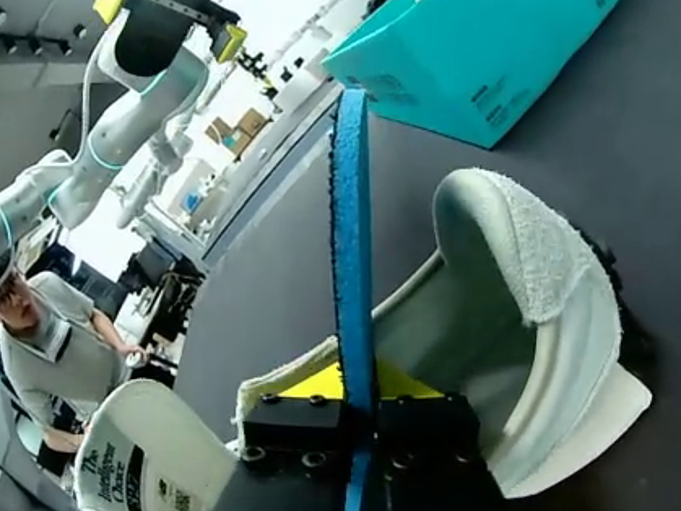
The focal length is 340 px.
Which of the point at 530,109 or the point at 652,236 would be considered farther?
the point at 530,109

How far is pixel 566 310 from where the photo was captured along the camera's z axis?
0.073m

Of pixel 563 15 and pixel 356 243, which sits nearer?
pixel 356 243

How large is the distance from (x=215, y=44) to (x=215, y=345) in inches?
18.59

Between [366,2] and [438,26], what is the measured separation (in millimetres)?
4664

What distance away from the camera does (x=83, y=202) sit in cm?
54.8

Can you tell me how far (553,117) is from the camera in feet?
0.738

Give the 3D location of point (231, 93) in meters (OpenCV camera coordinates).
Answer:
(-1.407, -2.010, 3.810)

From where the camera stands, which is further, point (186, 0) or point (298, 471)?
point (186, 0)

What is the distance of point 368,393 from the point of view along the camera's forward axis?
8.5 centimetres

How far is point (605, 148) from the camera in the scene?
0.170 metres

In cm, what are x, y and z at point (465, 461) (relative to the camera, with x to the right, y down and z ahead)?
(2.8, 4.9, 6.6)

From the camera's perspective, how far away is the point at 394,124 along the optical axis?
0.483m

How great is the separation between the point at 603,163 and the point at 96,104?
5551 millimetres

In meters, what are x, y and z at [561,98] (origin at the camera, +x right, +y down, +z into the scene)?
(0.190, -0.134, 0.227)

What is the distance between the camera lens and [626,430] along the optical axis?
9.0cm

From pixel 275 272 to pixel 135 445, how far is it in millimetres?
425

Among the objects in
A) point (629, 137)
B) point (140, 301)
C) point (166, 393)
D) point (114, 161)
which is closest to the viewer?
point (166, 393)

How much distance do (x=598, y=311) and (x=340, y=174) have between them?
0.083 m

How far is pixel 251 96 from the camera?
387.6 cm

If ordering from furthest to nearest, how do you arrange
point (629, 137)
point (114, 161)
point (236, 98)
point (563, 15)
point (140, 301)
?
point (140, 301) → point (236, 98) → point (114, 161) → point (563, 15) → point (629, 137)

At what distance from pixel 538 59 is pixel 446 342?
272mm

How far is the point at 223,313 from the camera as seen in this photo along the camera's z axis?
0.609 meters
